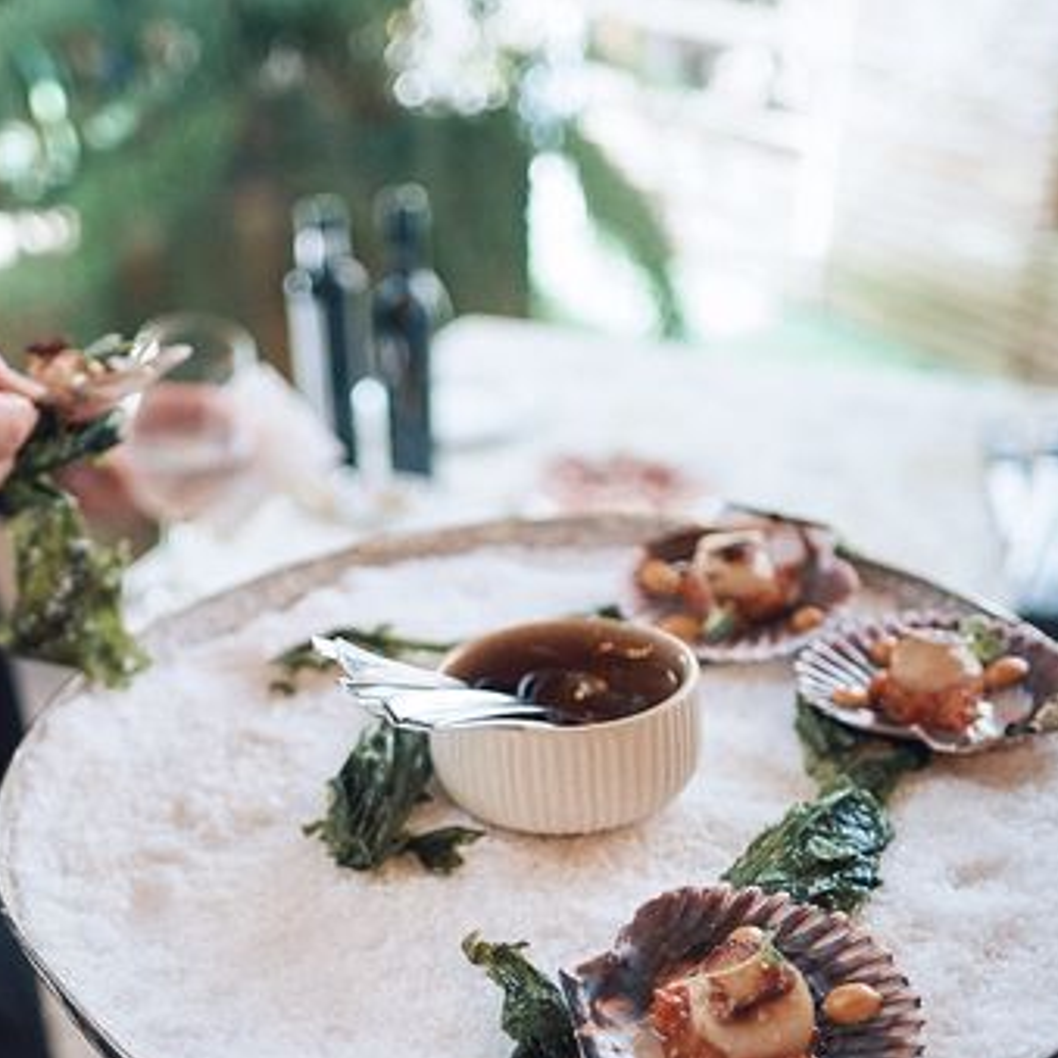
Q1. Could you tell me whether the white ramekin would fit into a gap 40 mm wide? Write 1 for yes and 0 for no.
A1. 0

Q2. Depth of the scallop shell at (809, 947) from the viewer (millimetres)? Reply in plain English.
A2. That's 590 mm.

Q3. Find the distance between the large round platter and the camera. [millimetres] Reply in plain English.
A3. The large round platter sits about 617 mm away.

